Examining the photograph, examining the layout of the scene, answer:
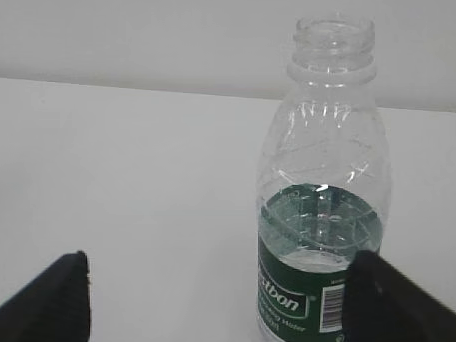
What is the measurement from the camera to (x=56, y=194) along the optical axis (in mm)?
391

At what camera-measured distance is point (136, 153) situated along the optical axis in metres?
0.434

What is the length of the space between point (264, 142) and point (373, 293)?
33.8cm

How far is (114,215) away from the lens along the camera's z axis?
1.202ft

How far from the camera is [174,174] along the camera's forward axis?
406mm

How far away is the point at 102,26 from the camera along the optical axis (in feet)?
1.687

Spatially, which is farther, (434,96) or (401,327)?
(434,96)

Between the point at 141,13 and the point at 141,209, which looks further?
the point at 141,13

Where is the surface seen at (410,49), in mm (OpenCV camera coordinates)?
(165, -110, 449)

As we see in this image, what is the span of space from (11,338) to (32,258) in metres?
0.273

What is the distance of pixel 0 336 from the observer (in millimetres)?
81

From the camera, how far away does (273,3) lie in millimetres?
454

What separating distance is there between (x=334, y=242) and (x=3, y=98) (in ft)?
1.497

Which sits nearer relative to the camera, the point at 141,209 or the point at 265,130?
the point at 141,209

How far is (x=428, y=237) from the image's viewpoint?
0.329m

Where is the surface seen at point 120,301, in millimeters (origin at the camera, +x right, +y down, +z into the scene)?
(-66, 79, 299)

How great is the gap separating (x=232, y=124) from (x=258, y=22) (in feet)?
0.332
